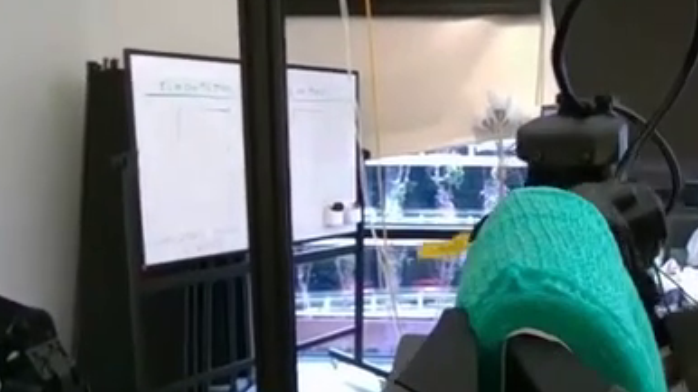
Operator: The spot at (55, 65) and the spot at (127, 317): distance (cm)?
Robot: I get 120.5 cm.
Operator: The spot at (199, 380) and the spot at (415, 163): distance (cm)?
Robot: I get 163.0 cm.
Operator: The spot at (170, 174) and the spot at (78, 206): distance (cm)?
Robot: I get 63.2 cm.
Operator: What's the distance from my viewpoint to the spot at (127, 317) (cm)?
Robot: 265.6 cm or so.
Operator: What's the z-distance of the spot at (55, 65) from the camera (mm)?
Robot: Somewhere near 2904 mm.
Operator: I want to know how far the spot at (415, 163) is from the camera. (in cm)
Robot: It's 340.0 cm away.
